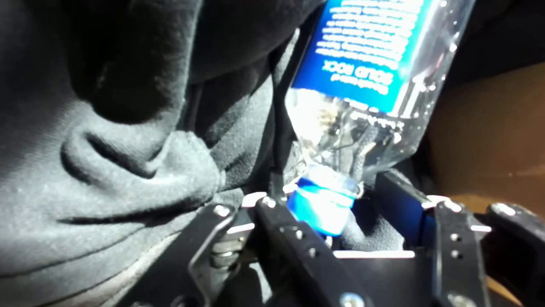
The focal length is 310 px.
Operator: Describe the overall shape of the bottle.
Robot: It is roughly cylindrical and narrows toward a short neck at the capped end.
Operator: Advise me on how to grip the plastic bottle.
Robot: Grip it gently but firmly, since squeezing too hard could crush the thin plastic.
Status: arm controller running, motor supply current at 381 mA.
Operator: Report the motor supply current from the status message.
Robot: The motor supply current is 381 mA.
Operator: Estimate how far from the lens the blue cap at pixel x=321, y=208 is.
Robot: 13.2 cm
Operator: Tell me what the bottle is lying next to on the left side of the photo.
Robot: The bottle is next to a bunched-up grey fabric.
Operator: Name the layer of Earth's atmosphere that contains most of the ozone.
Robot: Most of the ozone is in the stratosphere.
